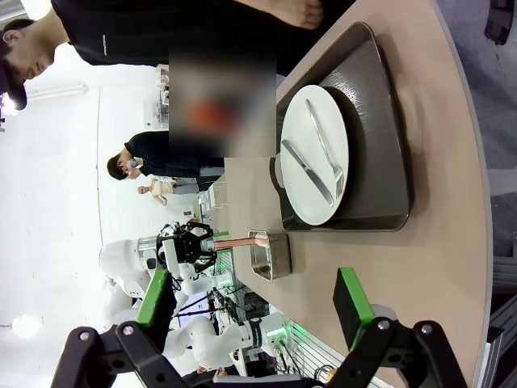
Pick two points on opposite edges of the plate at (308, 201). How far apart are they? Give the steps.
Actual span ~ 25.6 cm
Edges: (314, 85), (314, 225)
Apparent span = 225 - 85 = 140 px
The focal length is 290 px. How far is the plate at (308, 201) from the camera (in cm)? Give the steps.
Depth = focal length * actual span / apparent span = 290 * 25.6 / 140 = 53.0 cm
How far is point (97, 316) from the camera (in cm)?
375.3
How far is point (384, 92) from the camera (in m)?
0.353
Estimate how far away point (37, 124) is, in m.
3.588
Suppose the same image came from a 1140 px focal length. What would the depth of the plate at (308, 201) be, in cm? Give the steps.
Depth = focal length * actual span / apparent span = 1140 * 25.6 / 140 = 208.5 cm
